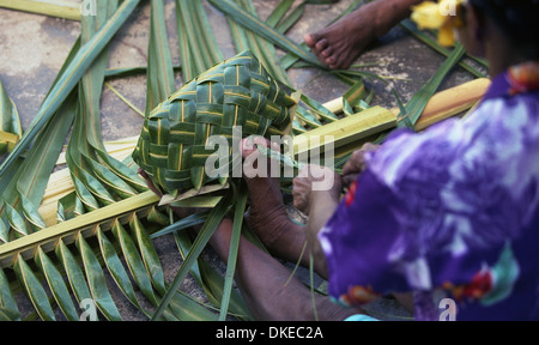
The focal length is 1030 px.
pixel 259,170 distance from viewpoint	1.67 m
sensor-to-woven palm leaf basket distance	1.61 m
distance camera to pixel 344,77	2.05 m
